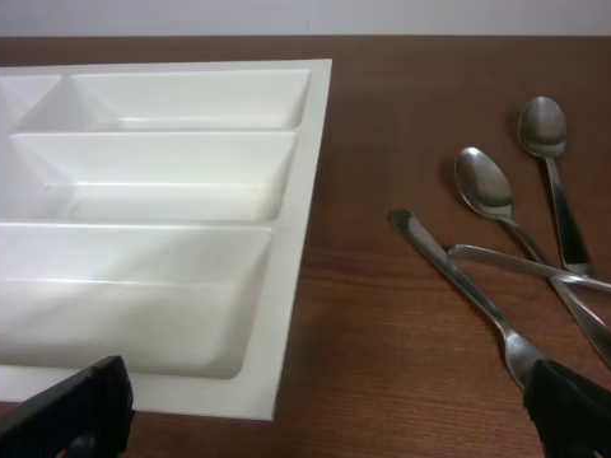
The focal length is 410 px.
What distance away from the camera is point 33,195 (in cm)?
36.1

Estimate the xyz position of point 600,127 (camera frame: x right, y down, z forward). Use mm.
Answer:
(272, -94, 363)

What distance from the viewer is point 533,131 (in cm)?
34.8

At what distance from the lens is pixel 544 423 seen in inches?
3.36

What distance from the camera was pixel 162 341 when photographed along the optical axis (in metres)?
0.257

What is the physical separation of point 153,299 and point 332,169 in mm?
176

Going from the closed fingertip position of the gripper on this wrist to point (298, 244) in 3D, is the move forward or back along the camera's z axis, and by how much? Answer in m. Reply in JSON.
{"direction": "forward", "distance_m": 0.135}

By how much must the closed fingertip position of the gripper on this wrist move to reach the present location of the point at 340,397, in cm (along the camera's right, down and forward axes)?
(1.4, 5.6, 12.7)

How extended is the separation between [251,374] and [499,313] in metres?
0.154

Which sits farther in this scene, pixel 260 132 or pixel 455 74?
pixel 455 74

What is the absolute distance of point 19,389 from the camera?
187mm

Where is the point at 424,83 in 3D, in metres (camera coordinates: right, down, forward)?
(0.131, -0.160, 0.445)

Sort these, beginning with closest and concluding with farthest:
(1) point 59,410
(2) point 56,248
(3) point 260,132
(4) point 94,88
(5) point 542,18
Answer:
(1) point 59,410 → (2) point 56,248 → (3) point 260,132 → (4) point 94,88 → (5) point 542,18

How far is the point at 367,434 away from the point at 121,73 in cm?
39.6

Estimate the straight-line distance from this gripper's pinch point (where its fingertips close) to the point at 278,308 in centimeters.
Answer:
11.0

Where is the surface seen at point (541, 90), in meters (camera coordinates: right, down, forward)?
(0.247, -0.145, 0.415)

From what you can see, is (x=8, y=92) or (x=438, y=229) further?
(x=8, y=92)

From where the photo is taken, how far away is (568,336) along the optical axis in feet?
0.755

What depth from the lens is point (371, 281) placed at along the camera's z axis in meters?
0.272

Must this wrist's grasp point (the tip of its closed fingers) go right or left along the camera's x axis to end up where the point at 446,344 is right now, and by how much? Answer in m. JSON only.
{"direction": "right", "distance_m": 0.077}

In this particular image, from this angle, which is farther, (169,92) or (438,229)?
(169,92)

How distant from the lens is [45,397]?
0.074 metres

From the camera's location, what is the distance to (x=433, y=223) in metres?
0.302

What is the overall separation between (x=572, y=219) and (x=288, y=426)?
24.3cm

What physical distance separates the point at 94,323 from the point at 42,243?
0.064 metres

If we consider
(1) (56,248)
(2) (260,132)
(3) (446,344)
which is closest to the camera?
(3) (446,344)

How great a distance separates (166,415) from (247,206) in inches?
6.36
